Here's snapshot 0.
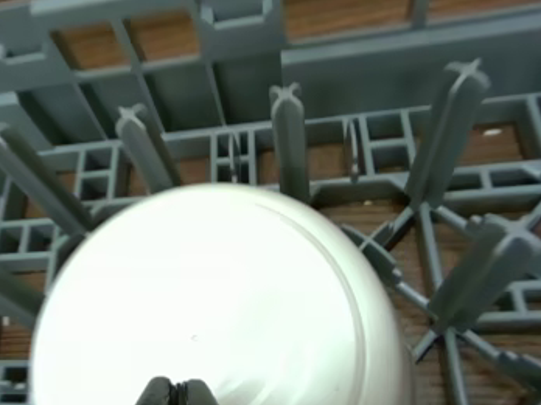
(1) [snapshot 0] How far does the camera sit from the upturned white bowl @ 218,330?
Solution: Around 0.119 metres.
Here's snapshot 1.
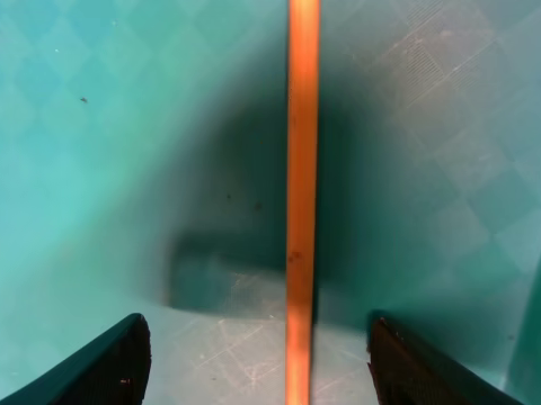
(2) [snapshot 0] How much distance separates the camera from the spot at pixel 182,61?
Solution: Around 0.217 metres.
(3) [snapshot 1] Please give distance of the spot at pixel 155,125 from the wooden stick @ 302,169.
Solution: Around 0.041 metres.
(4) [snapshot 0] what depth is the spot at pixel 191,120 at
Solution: Around 0.254 metres.
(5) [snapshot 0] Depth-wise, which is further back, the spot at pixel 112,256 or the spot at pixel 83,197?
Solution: The spot at pixel 83,197.
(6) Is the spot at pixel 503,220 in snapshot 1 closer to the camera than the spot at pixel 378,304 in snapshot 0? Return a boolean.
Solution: True
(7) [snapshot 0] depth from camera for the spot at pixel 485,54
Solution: Around 0.220 metres.
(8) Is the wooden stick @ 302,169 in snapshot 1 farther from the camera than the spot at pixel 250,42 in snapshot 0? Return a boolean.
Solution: False
